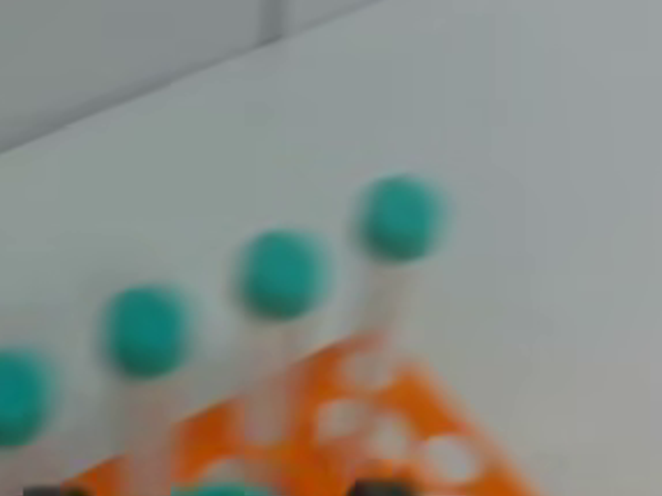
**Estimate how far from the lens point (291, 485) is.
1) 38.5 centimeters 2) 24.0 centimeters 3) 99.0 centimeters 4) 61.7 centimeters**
1) 38.5 centimeters

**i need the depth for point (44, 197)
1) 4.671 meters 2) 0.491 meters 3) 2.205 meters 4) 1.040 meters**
2) 0.491 meters

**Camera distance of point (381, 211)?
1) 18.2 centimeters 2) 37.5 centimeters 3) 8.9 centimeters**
2) 37.5 centimeters

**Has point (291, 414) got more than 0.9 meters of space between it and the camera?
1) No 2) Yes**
1) No

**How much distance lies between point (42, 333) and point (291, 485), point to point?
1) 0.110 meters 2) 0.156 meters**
1) 0.110 meters

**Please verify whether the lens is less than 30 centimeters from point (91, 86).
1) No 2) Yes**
1) No

